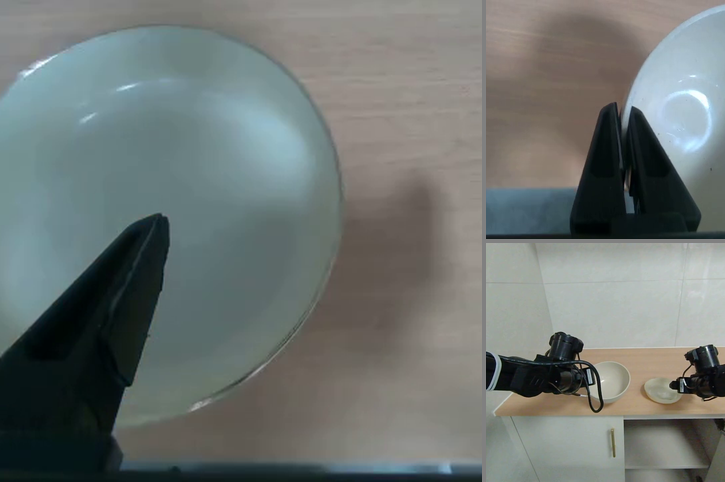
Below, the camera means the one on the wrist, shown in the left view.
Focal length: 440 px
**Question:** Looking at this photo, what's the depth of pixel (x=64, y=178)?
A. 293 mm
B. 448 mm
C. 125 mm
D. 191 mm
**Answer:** D

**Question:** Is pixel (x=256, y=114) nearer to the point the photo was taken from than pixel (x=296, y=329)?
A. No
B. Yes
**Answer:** A

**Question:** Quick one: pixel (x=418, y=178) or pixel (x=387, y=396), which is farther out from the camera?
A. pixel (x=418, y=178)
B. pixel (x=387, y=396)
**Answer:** A

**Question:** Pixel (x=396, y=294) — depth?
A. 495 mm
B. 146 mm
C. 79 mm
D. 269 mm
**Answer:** B

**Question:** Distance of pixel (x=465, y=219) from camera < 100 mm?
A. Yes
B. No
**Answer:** B

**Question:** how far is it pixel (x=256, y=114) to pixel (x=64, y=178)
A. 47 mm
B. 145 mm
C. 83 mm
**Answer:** C

